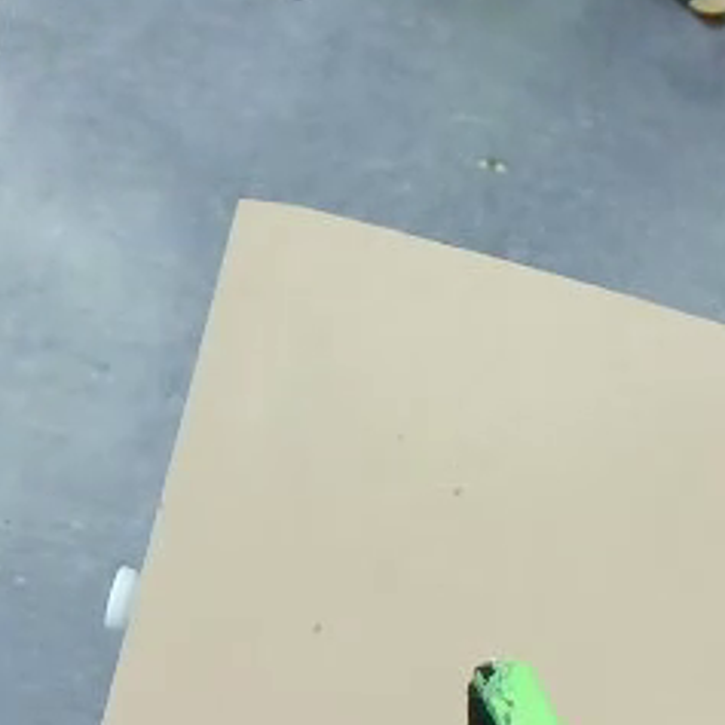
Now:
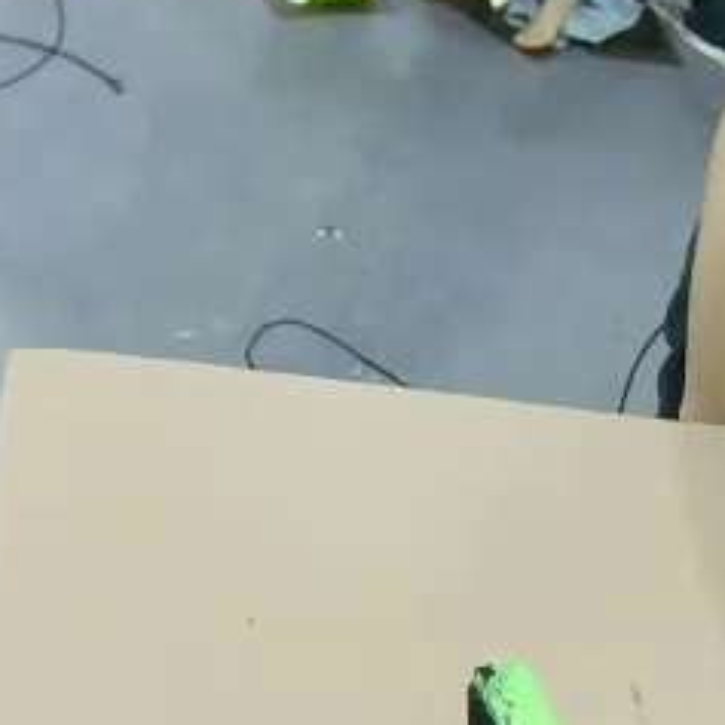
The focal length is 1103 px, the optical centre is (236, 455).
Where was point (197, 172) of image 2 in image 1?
[367, 88]
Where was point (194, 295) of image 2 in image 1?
[352, 207]
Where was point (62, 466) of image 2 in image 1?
[294, 315]
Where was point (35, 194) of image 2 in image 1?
[203, 87]
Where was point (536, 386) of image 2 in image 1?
hidden
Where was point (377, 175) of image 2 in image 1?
[545, 116]
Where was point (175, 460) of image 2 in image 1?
[406, 326]
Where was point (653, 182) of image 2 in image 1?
out of view
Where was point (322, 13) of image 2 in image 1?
out of view
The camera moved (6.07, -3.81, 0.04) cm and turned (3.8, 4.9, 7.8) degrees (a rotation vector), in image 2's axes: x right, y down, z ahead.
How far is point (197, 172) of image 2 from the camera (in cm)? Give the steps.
In image 1: (367, 88)
Lens distortion: too large to triangulate
Depth ≈ 203.7 cm
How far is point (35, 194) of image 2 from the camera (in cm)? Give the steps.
In image 1: (203, 87)
Lens distortion: too large to triangulate
Depth ≈ 196.2 cm
